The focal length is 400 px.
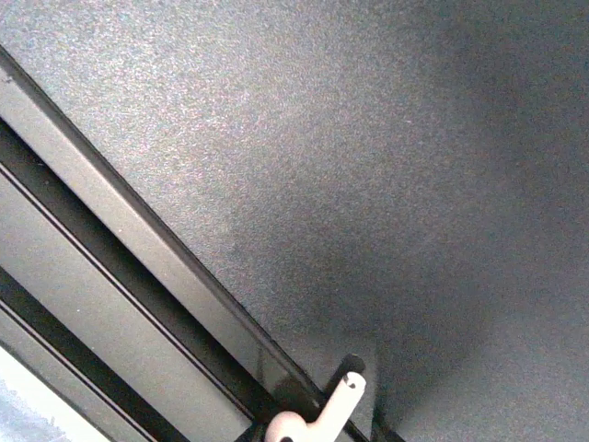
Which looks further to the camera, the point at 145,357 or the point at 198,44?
the point at 145,357

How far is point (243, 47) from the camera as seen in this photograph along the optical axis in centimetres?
7.8

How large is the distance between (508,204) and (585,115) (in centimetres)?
2.2

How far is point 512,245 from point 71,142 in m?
0.098

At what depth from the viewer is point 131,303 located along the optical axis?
97 millimetres

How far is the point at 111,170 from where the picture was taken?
0.089 m

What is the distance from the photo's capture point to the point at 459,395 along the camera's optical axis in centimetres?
10.0

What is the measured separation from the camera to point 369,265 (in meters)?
0.090

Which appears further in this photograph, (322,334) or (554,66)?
(322,334)

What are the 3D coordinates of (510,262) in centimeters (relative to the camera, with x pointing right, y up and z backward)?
(4.8, -0.9, -8.7)

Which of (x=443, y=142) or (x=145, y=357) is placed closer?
(x=443, y=142)

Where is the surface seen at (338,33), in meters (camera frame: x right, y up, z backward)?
(0.008, 0.036, -0.075)

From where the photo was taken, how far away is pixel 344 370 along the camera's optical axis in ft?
0.330

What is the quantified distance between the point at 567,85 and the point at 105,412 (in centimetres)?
13.5

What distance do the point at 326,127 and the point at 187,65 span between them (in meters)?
0.030

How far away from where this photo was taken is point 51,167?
3.47 inches

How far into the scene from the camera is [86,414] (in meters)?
0.110

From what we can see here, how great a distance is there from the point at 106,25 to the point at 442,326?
0.319ft

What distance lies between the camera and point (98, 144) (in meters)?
0.087

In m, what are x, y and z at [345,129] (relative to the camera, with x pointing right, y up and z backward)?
(0.010, 0.019, -0.081)

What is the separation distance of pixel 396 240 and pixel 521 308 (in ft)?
0.112
